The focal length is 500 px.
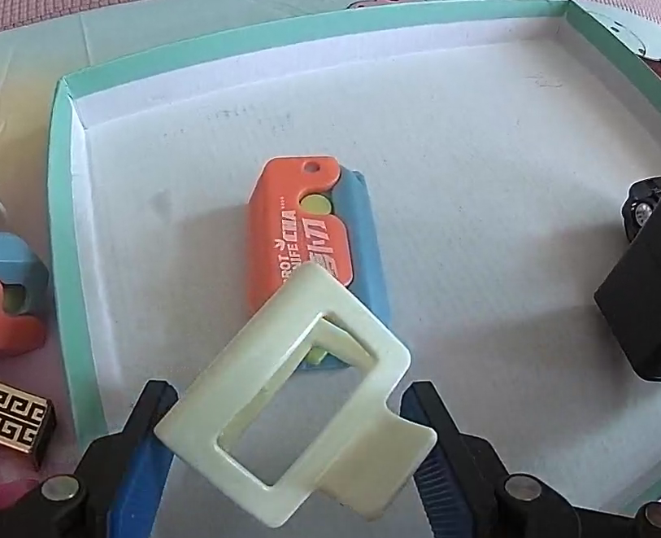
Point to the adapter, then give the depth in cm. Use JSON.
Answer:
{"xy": [653, 292], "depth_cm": 13.4}

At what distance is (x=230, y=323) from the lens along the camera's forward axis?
15.7 cm

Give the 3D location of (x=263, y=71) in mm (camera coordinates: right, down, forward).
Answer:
(-30, -92, 218)

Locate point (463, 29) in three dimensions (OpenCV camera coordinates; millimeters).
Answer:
(74, -128, 242)

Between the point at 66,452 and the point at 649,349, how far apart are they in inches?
7.25

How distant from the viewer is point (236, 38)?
0.201 meters

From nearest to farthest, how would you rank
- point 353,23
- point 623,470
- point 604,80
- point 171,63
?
point 623,470 < point 171,63 < point 353,23 < point 604,80

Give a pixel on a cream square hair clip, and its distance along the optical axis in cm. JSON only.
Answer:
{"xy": [287, 406], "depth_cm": 14.5}

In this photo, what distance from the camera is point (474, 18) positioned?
9.41 inches

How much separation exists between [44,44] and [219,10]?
10.8 centimetres

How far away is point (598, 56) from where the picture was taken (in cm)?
24.6

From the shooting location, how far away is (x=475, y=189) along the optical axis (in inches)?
7.69

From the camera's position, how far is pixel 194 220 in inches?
6.99

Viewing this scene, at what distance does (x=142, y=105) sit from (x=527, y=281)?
0.579ft

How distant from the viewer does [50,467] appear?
0.129 meters

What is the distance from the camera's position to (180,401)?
0.092 metres

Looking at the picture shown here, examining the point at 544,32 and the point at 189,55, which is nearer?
the point at 189,55

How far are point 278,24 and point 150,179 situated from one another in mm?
90

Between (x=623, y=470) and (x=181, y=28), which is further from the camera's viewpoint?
(x=181, y=28)
